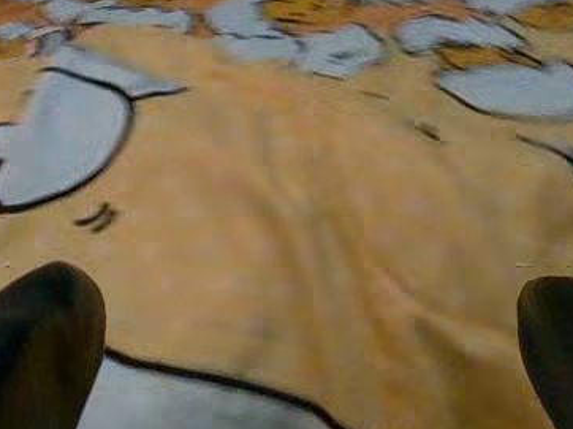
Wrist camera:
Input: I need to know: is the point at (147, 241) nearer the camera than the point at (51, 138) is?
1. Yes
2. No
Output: 1. Yes
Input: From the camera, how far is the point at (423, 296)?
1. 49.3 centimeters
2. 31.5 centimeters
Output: 2. 31.5 centimeters
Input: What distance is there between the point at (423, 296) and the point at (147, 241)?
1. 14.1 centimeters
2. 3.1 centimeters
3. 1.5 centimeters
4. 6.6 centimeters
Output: 1. 14.1 centimeters
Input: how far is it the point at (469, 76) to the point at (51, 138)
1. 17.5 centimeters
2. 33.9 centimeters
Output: 2. 33.9 centimeters
